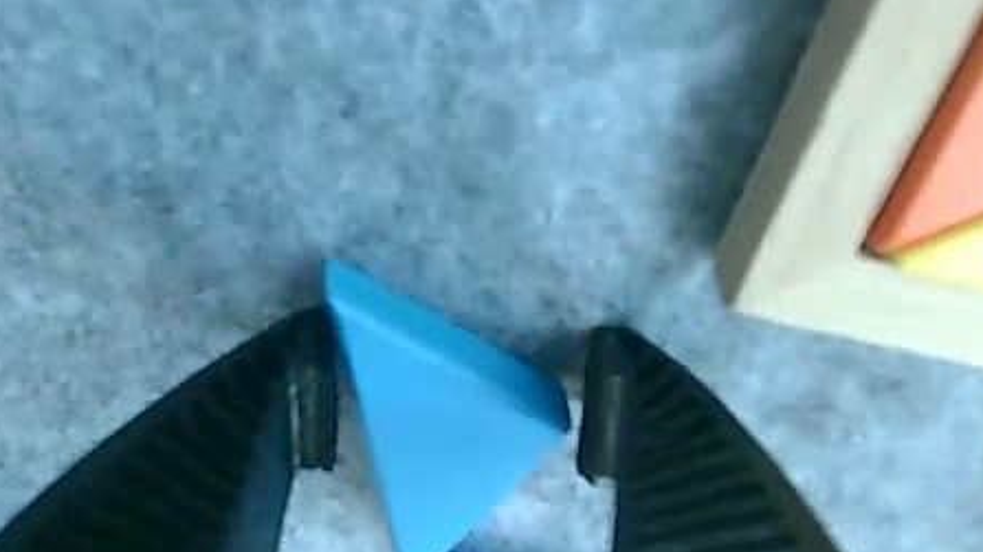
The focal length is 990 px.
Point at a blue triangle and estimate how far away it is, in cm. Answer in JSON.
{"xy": [440, 429], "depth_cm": 11.2}
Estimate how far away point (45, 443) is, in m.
0.13
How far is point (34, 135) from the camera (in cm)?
10.7
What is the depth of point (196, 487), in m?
0.09
